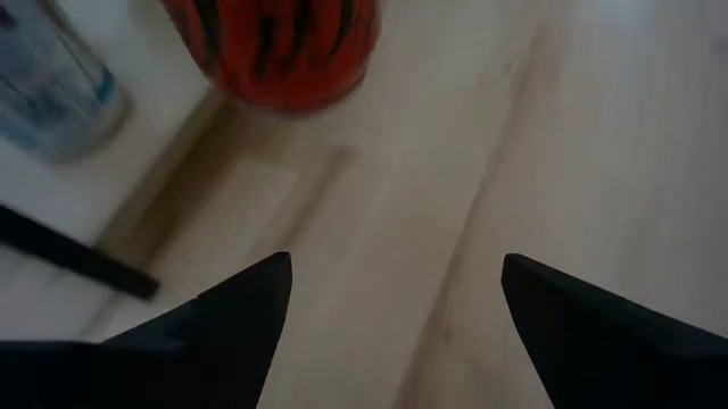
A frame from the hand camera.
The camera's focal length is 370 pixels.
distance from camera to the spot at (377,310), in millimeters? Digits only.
162
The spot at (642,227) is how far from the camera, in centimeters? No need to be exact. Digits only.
17
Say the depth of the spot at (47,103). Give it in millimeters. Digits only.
151
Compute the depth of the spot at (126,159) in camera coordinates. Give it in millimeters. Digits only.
161
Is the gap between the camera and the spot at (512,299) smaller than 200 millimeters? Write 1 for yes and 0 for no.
1
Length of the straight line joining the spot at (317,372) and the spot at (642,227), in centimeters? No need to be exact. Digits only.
16
